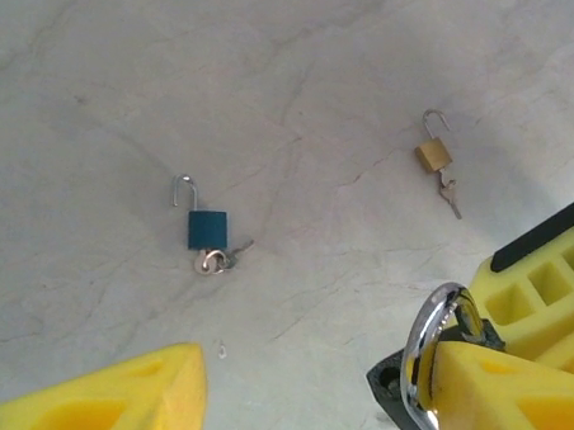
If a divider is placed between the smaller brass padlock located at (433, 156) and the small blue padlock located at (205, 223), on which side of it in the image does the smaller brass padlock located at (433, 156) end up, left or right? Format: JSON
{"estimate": "right"}
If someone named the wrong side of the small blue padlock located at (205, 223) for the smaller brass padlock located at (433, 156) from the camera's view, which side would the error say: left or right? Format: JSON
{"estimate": "left"}
